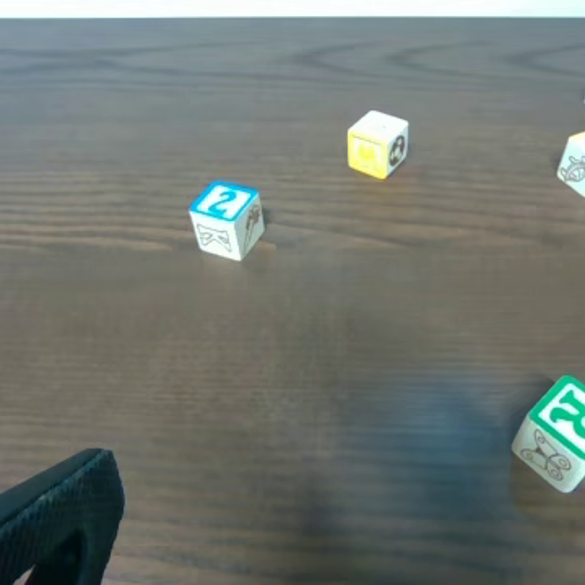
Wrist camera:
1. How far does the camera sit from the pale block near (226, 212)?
286mm.
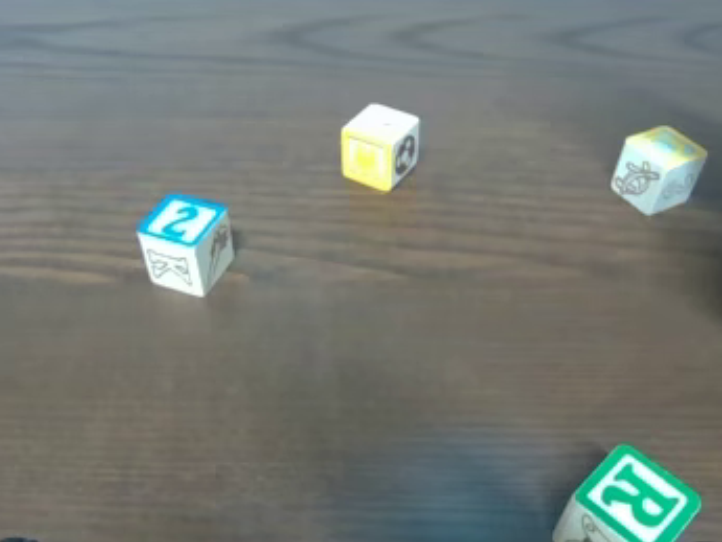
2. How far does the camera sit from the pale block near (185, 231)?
287mm.
